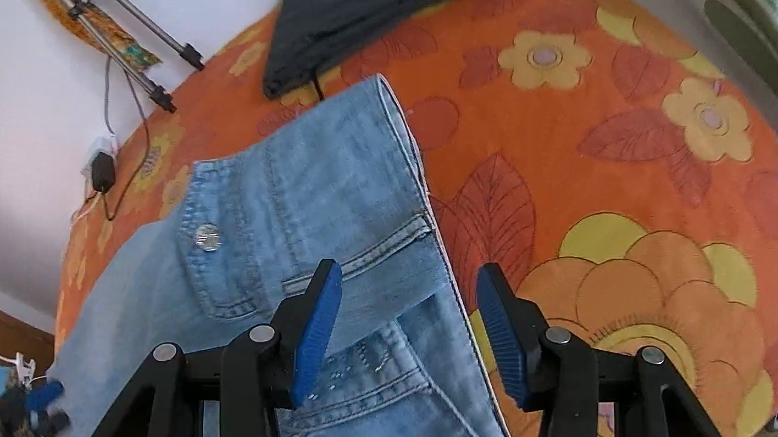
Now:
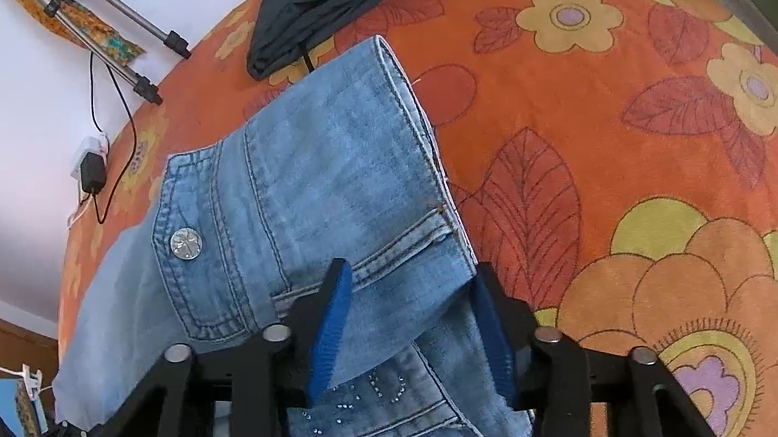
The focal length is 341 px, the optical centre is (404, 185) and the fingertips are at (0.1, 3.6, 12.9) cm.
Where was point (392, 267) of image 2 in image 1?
[384, 257]
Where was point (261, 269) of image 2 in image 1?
[275, 259]
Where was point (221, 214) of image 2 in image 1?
[242, 214]
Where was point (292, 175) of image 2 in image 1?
[305, 184]
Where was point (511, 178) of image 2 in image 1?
[481, 193]
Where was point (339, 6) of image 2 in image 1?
[347, 38]
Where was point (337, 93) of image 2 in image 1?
[344, 120]
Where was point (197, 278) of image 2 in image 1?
[217, 266]
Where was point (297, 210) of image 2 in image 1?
[308, 212]
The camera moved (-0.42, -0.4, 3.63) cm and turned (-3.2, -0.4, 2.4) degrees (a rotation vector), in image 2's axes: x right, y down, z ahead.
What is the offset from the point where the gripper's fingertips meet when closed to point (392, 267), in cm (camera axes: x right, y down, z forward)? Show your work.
In image 1: (384, 257)
Lens distortion: small
With the camera's turn undone = (384, 257) rotated by (3.2, 0.4, -2.4) degrees = (389, 238)
Parallax in y = 238 - 267 = -29 px
Pixels from centre = 238 - 185 = 53 px
Depth = (focal length * move down - pixels from centre * move ahead) / parallax = (341 * (-0.4) - 53 * 3.63) / (-29) = (-136.4 - 192.39) / (-29) = -328.79 / (-29) = 11.3 cm
Right of the camera = (x - centre x) * depth / focal length = (392 - 404) * 11.3 / 341 = -0.4 cm
Down from the camera = (y - centre y) * depth / focal length = (267 - 185) * 11.3 / 341 = 2.7 cm
From the fingertips = (right, down, depth) - fingertips = (-0.4, 2.7, 11.3) - (0.1, 3.6, 12.9) = (-0.5, -0.9, -1.6) cm
Between the fingers? maybe
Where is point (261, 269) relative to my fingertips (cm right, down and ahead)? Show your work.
In image 1: (275, 259)
Lens distortion: small
With the camera's turn undone = (275, 259) rotated by (3.2, 0.4, -2.4) degrees = (282, 244)
Parallax in y = 244 - 269 = -25 px
Pixels from centre = 244 - 185 = 59 px
Depth = (focal length * move down - pixels from centre * move ahead) / parallax = (341 * (-0.4) - 59 * 3.63) / (-25) = (-136.4 - 214.17) / (-25) = -350.57 / (-25) = 14.0 cm
Right of the camera: about -6.4 cm
Down from the camera: about 3.7 cm
From the fingertips = (right, down, depth) - fingertips = (-6.4, 3.7, 14.0) - (0.1, 3.6, 12.9) = (-6.5, 0.1, 1.1) cm
Between the fingers? no
